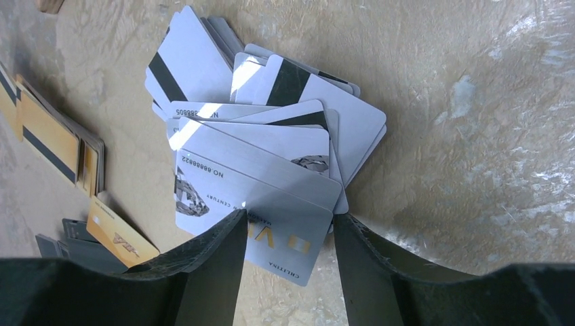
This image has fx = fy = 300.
Identify whether the orange VIP card near (108, 227) is left or right of the gripper in the image. Tell me briefly.
From the hand's current position, the orange VIP card near (108, 227) is to the left.
